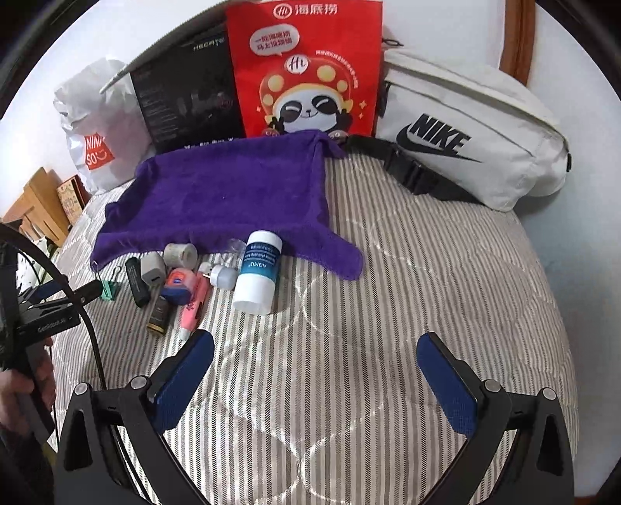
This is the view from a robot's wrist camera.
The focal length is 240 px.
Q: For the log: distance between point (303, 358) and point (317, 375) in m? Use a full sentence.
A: The estimated distance from point (317, 375) to point (303, 358) is 0.020 meters.
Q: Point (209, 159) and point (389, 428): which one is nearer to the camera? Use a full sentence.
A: Out of point (209, 159) and point (389, 428), closest to the camera is point (389, 428).
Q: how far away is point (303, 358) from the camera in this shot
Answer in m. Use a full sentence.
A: Along the camera's viewing axis, point (303, 358) is 0.194 meters out.
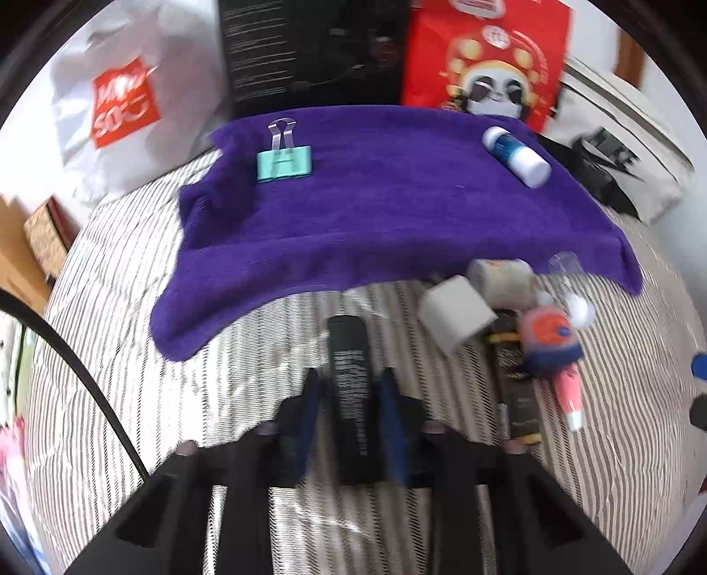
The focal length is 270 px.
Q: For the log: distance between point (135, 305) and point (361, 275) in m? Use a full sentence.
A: The estimated distance from point (361, 275) to point (135, 305) is 0.161 meters.
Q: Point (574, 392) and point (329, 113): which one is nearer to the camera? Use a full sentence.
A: Out of point (574, 392) and point (329, 113), closest to the camera is point (574, 392).
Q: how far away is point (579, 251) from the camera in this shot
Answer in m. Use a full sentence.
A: Along the camera's viewing axis, point (579, 251) is 0.141 meters out.
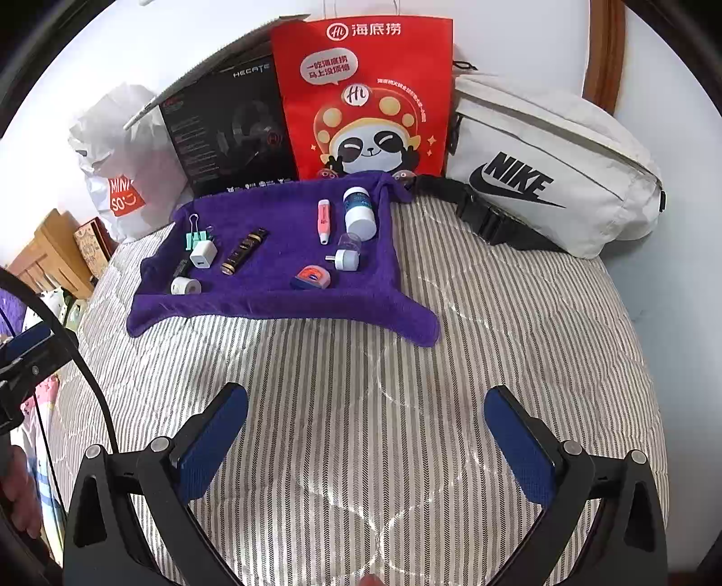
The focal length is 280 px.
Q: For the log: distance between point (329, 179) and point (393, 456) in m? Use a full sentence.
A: The estimated distance from point (393, 456) to point (329, 179) is 0.355 meters.
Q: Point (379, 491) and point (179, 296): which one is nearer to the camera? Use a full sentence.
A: Out of point (379, 491) and point (179, 296), closest to the camera is point (379, 491).
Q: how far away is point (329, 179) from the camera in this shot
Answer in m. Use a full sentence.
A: Along the camera's viewing axis, point (329, 179) is 0.367 meters out.
